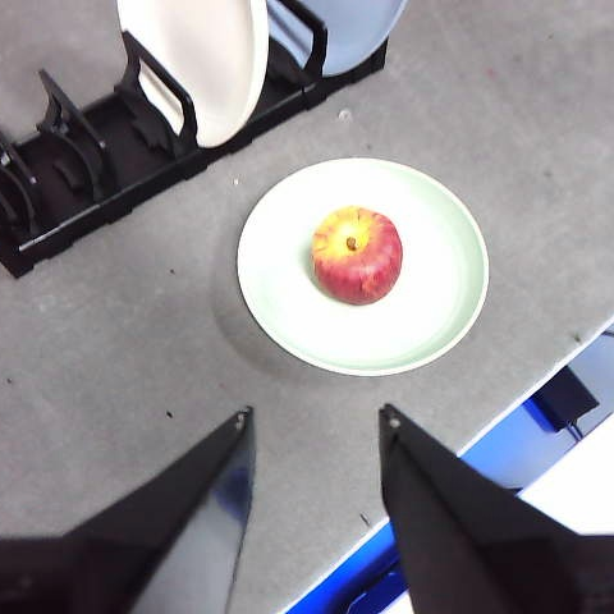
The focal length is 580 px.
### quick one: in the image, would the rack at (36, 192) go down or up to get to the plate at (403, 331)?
down

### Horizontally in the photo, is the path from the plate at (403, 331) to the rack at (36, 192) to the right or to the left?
left

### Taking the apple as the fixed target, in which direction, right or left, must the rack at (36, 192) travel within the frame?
right

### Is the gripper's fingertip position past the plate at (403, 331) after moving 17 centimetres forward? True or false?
false

